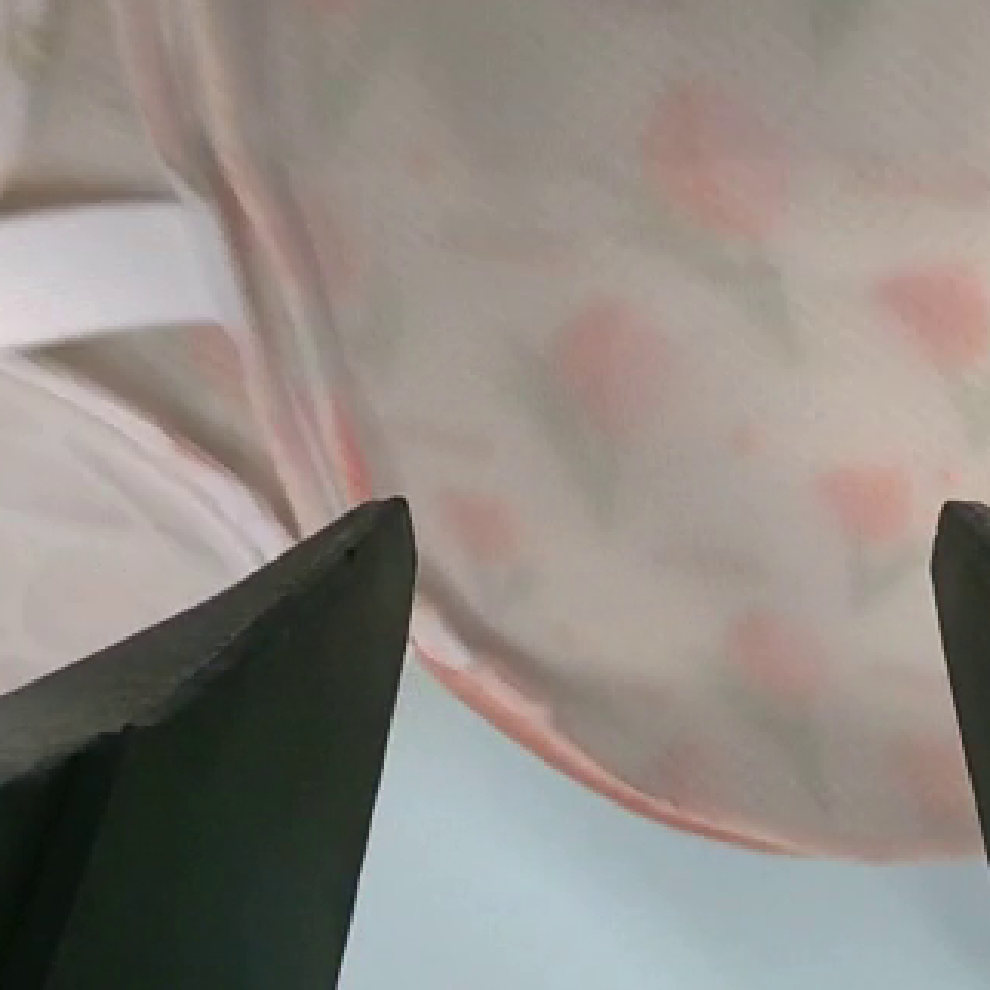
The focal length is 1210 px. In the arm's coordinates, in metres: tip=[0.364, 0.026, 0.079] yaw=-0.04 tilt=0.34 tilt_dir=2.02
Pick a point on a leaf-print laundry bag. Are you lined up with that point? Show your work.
Leaf-print laundry bag: pixel (760, 99)
Going straight down, the gripper lands at: (719, 265)
Gap right in the image ≈ 0.006 m
Gap up in the image ≈ 0.028 m
Image right, in the arm's axes = (cos(yaw), sin(yaw)) = (cos(-0.04), sin(-0.04)) = (0.999, -0.040)
Image up, in the arm's axes = (-sin(yaw), cos(yaw)) = (0.040, 0.999)
Move = gap right * image right + gap up * image up = 0.006 * (0.999, -0.040) + 0.028 * (0.040, 0.999) = (0.007, 0.028) m
Target = tip + move = (0.364, 0.026) + (0.007, 0.028) = (0.371, 0.054) m
Distance to move = sqrt(0.007^2 + 0.028^2) = 0.029 m
Lined up (within 0.02 m)? 0.029 >= 0.02, so no
